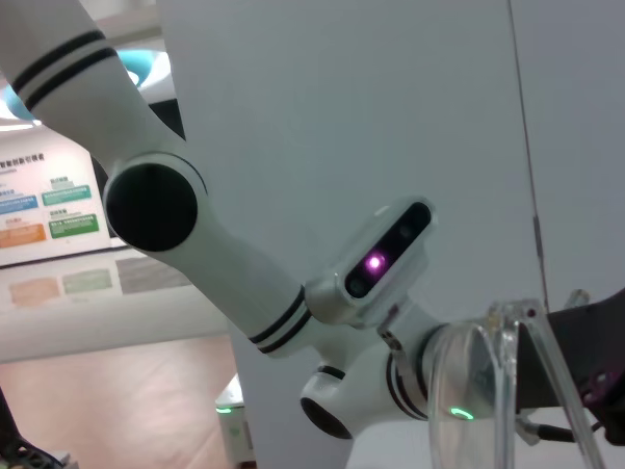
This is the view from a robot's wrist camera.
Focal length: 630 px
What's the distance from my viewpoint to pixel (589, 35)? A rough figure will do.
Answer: Roughly 639 mm from the viewpoint.
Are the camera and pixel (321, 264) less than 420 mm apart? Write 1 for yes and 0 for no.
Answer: 0
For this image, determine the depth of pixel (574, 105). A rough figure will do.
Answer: Roughly 654 mm from the viewpoint.
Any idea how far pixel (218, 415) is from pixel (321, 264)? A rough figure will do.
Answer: They're about 1566 mm apart.
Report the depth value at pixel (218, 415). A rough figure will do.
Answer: Looks like 2167 mm.
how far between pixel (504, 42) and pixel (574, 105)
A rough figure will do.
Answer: It comes to 97 mm.
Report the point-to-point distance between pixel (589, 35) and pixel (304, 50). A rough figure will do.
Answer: Best guess: 296 mm.
